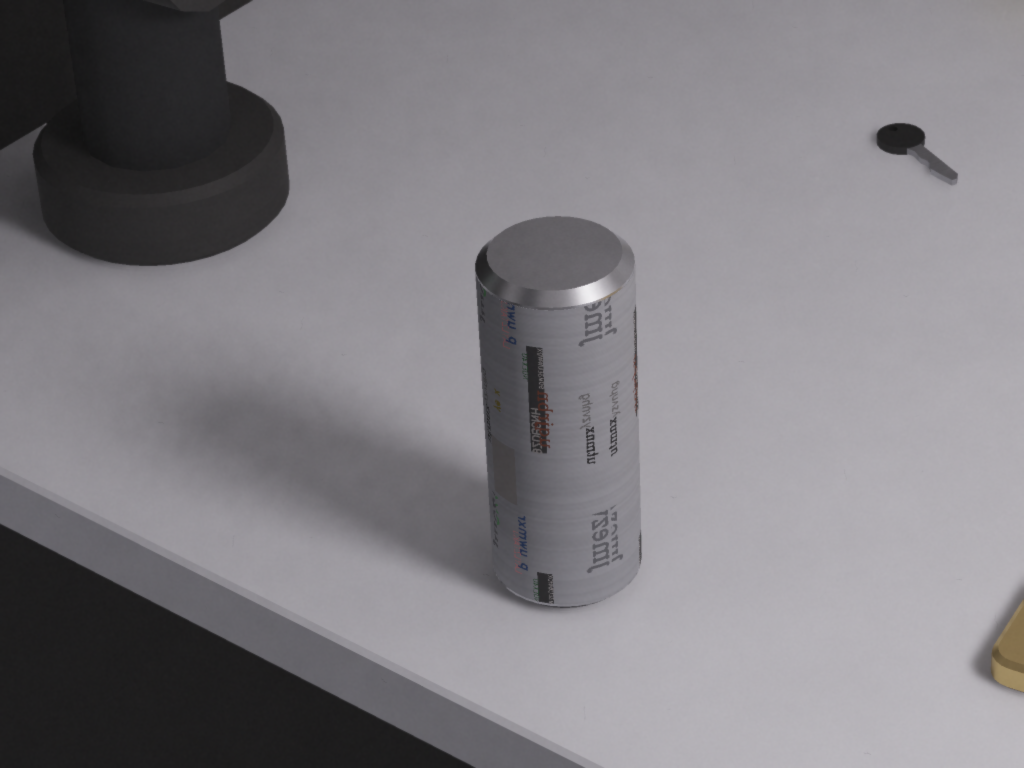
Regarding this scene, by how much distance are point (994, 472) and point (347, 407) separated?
248 millimetres

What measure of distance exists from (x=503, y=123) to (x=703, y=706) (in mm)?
394

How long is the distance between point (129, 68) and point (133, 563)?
0.723ft

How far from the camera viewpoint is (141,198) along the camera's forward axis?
1.204 m

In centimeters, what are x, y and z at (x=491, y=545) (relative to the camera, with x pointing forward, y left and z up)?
(106.5, 0.7, -5.8)

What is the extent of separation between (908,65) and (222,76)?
31.8cm

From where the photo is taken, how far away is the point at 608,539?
1.017 metres

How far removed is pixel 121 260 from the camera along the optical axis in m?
1.220

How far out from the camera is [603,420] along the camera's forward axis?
98.7cm

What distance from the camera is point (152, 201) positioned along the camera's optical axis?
120.4 cm

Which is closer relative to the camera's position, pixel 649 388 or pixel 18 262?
pixel 649 388

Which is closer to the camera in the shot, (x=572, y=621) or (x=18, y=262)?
(x=572, y=621)

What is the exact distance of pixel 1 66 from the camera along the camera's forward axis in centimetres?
128.9

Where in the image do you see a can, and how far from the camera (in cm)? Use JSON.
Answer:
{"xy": [561, 409], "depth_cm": 97.9}

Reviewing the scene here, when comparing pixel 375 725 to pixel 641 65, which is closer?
pixel 641 65

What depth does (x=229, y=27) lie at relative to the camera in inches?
54.70

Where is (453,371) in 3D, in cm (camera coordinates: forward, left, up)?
(115.4, 2.3, 0.5)

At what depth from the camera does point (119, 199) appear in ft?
3.954
